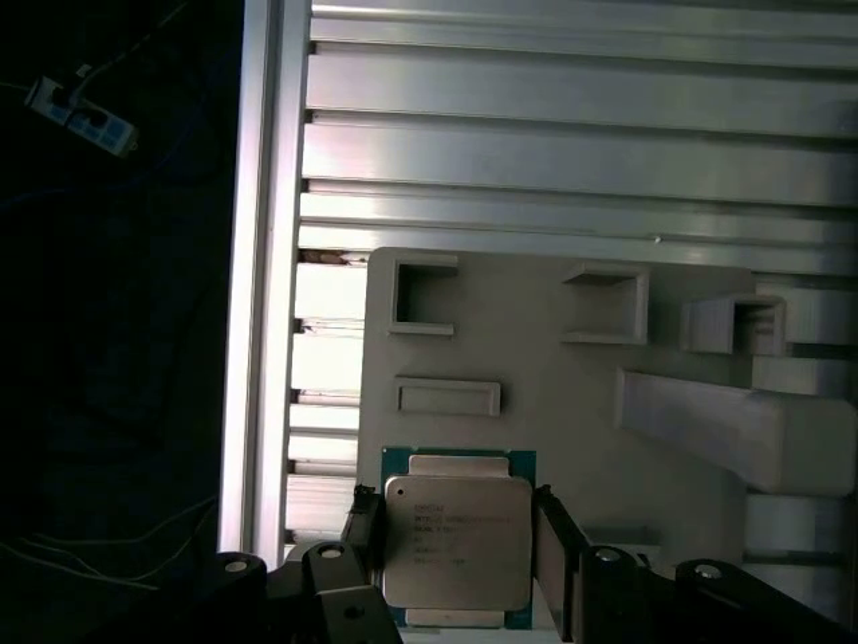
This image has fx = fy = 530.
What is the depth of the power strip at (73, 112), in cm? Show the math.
True span ≈ 25.1 cm
Opposite edges: (32, 89), (134, 146)
Apparent span = √((134 - 32)² + (146 - 89)²) = 117 px
Distance from the camera = focal length × true span / apparent span = 530 × 25.1 / 117 = 113.7 cm
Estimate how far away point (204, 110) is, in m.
1.15
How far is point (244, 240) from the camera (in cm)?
29.9
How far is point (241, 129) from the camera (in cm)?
30.0
